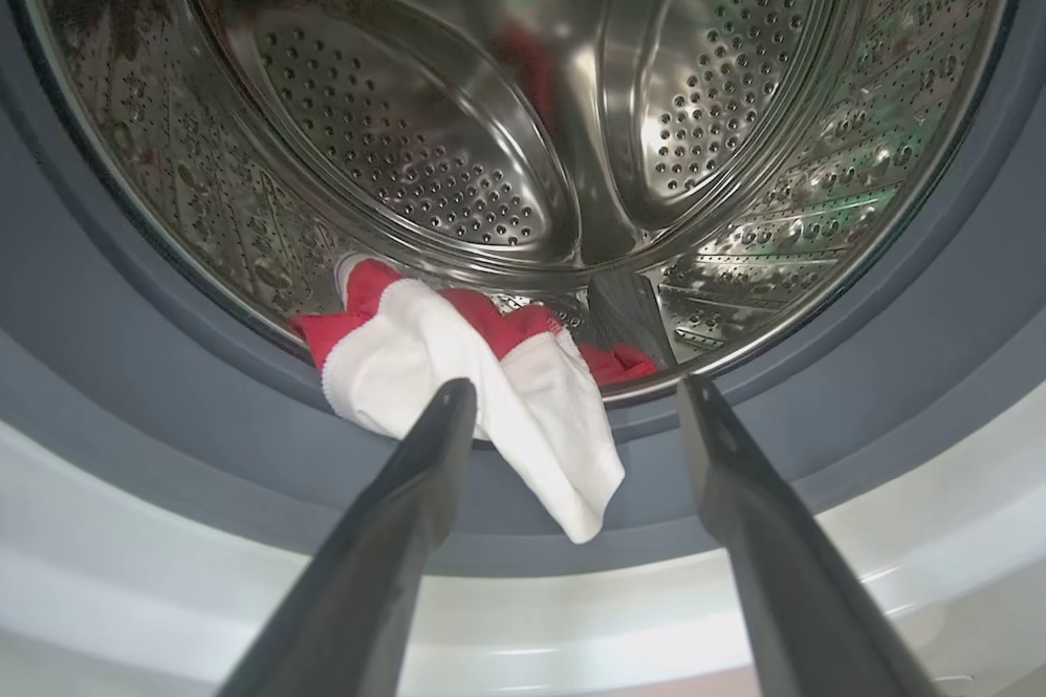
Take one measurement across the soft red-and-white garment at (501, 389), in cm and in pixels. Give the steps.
Physical span ≈ 12.6 cm
Endpoints: (346, 305), (615, 451)
Span in the image = √((615 - 346)² + (451 - 305)²) = 306 px
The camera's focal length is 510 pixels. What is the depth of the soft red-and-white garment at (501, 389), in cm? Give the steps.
Distance from the camera = focal length · physical span / span in the image = 510 · 12.6 / 306 = 21.0 cm
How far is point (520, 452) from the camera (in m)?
0.185
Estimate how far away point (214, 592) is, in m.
0.200
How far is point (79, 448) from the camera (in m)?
0.147
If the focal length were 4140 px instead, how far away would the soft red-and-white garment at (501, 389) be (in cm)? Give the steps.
Distance from the camera = focal length · physical span / span in the image = 4140 · 12.6 / 306 = 170.5 cm
